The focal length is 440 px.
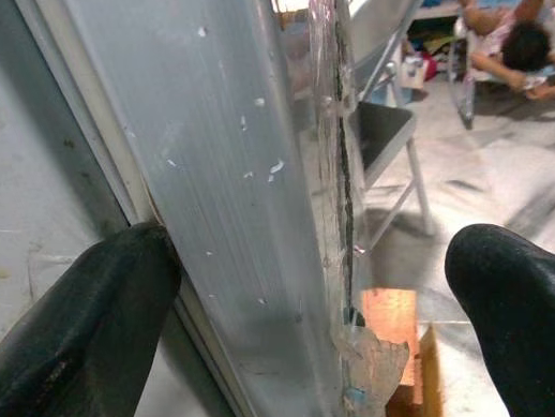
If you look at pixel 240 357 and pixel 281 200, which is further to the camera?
pixel 240 357

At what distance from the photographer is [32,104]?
0.254 ft

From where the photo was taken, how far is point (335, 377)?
118mm

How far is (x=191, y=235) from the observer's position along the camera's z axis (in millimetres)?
82

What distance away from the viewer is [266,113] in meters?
0.069

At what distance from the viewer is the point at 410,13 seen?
89.4 cm

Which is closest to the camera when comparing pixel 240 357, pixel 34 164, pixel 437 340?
pixel 34 164

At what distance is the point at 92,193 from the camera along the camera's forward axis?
0.292 ft

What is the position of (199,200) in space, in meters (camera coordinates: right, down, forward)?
(-0.014, -0.001, 0.077)

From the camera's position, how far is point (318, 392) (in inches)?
4.67

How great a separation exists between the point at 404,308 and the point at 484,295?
0.769 meters

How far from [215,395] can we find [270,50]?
0.110 m

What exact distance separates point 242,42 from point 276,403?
10.0 cm

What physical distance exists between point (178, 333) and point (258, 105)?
0.076m

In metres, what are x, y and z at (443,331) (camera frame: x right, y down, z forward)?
(0.357, 0.266, 0.922)

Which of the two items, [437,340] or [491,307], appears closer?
[491,307]

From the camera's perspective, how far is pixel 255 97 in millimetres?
67

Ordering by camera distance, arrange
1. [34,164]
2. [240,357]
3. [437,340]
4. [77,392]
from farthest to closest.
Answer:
1. [437,340]
2. [240,357]
3. [34,164]
4. [77,392]

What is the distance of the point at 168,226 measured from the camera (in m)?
0.080

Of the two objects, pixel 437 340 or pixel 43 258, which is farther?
pixel 437 340

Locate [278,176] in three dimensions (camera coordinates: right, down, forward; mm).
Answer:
(0, -5, 75)

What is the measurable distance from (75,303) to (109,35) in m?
0.040

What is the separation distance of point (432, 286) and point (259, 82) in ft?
3.321
